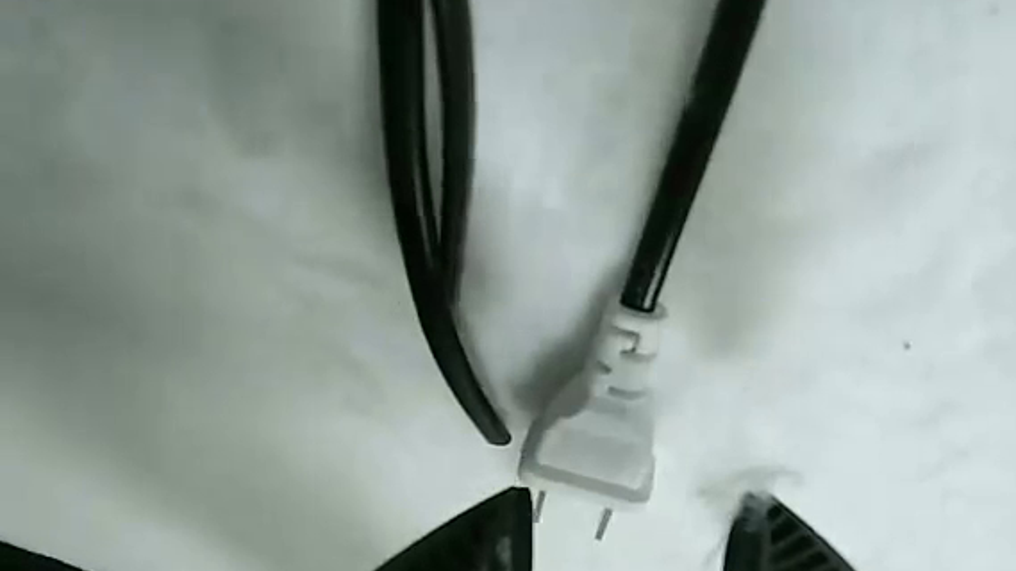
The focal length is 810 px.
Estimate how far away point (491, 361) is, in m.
0.139
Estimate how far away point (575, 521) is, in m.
0.172
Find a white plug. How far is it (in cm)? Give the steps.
Pixel: (590, 446)
Endpoints: (542, 412), (652, 425)
Span in pixels = √((652 − 542)² + (425 − 412)²) = 111 px
Physical span ≈ 1.9 cm
Depth = focal length × physical span / span in pixels = 810 × 1.9 / 111 = 13.9 cm
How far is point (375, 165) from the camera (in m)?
0.113
